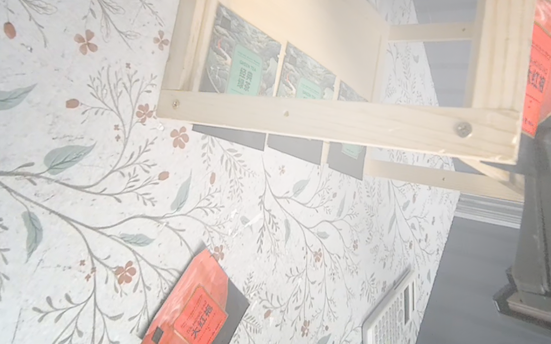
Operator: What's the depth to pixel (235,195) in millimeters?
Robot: From the viewpoint of this photo, pixel (235,195) is 384 millimeters away.
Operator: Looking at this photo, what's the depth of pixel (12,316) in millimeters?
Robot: The z-distance from the camera to pixel (12,316) is 254 millimeters.
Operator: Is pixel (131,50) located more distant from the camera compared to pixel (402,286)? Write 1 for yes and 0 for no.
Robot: 0
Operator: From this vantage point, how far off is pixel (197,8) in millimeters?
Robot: The distance from the camera to pixel (197,8) is 298 millimeters.
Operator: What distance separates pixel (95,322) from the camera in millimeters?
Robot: The range from the camera to pixel (95,322) is 296 millimeters.
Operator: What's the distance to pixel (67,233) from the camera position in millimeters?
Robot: The depth of pixel (67,233) is 271 millimeters.
